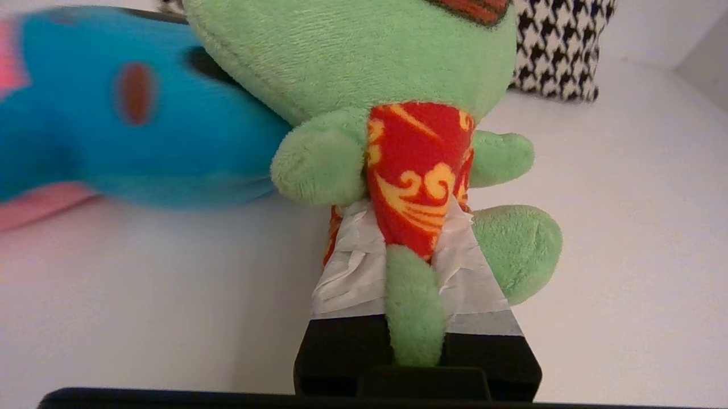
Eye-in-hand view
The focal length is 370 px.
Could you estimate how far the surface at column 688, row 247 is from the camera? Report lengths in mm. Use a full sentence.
Looking through the camera, the surface at column 688, row 247 is about 287 millimeters away.

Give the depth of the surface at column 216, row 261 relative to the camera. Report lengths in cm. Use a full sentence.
The surface at column 216, row 261 has a depth from the camera of 18.7 centimeters.

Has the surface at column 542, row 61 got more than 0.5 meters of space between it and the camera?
No.

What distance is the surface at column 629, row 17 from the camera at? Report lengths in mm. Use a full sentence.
The depth of the surface at column 629, row 17 is 506 millimeters.

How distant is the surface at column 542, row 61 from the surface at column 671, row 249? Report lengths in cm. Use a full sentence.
The direct distance between the surface at column 671, row 249 and the surface at column 542, row 61 works out to 21.6 centimeters.

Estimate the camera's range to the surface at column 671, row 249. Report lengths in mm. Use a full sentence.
The range from the camera to the surface at column 671, row 249 is 280 millimeters.

